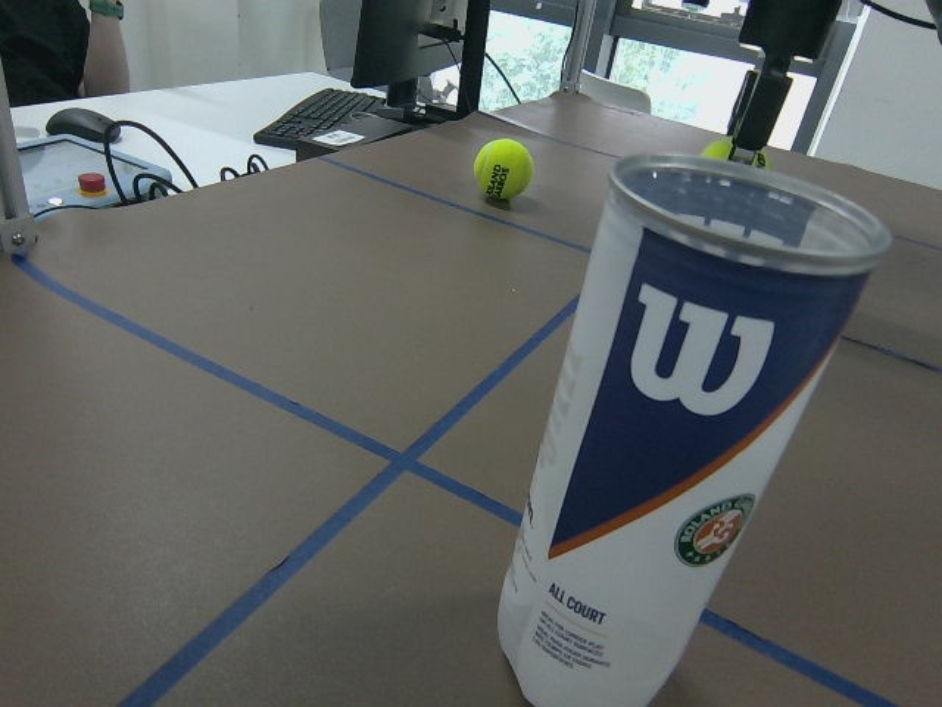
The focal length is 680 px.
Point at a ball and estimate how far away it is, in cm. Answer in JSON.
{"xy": [502, 162], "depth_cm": 77.2}
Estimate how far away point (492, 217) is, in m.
0.750
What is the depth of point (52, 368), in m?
0.416
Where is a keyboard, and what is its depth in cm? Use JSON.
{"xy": [321, 111], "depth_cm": 134.6}
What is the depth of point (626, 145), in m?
1.122
